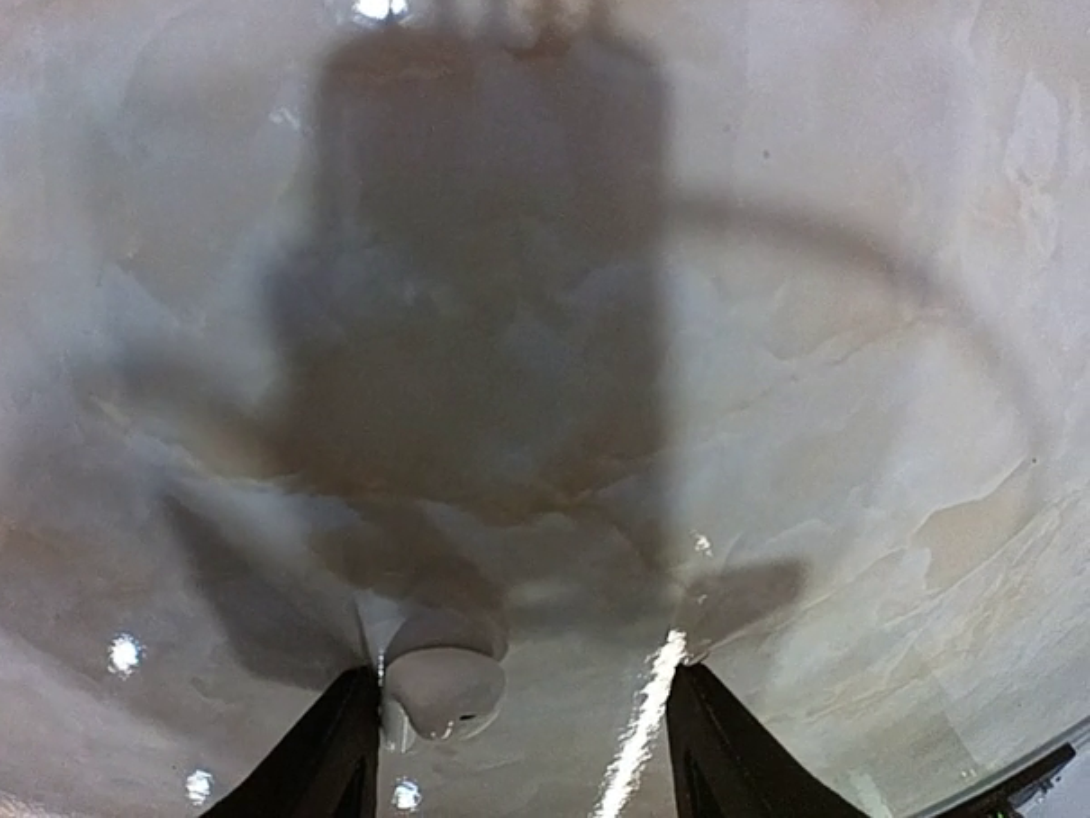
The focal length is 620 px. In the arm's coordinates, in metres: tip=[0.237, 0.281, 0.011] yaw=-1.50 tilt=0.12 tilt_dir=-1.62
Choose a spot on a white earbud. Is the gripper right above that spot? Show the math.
White earbud: pixel (442, 687)
Going straight down, the gripper lands at: (520, 683)
Offset right in the picture: about -0.012 m
Offset up in the picture: about 0.011 m
Picture right, in the arm's axes = (cos(yaw), sin(yaw)) = (cos(-1.50), sin(-1.50)) = (0.071, -0.997)
Picture up, in the arm's axes = (-sin(yaw), cos(yaw)) = (0.997, 0.071)
Move = offset right * picture right + offset up * picture up = -0.012 * (0.071, -0.997) + 0.011 * (0.997, 0.071) = (0.010, 0.013) m
Target = tip + move = (0.237, 0.281) + (0.010, 0.013) = (0.247, 0.294) m
Distance to move = sqrt(0.010^2 + 0.013^2) = 0.016 m
Lined up (within 0.02 m)? 0.016 < 0.02, so yes
